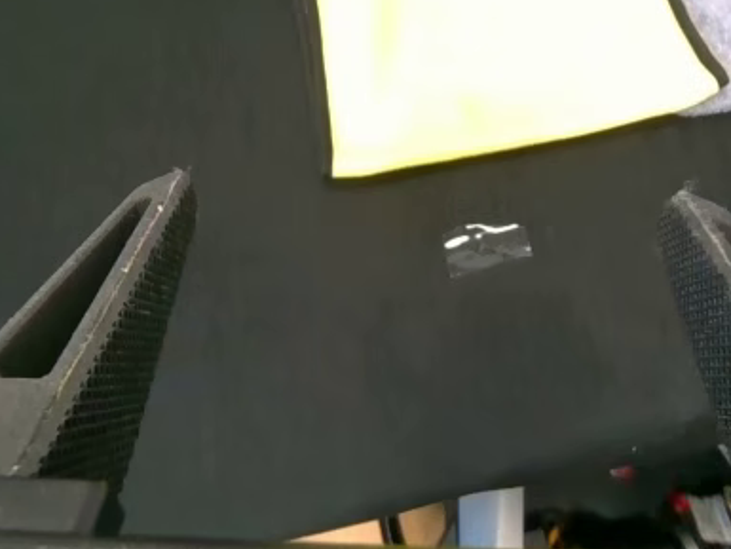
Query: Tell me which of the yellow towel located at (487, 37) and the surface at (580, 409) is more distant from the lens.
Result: The yellow towel located at (487, 37)
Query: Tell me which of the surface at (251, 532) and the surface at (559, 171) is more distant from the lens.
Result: The surface at (559, 171)
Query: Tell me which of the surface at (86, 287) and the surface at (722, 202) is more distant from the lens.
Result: The surface at (722, 202)
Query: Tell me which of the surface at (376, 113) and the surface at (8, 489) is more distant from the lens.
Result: The surface at (376, 113)
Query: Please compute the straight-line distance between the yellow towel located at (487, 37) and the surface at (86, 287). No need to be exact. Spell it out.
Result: Forty-six centimetres
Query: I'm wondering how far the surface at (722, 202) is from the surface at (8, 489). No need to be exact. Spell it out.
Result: Forty-eight centimetres
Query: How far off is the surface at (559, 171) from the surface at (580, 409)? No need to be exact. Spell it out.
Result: Seventeen centimetres
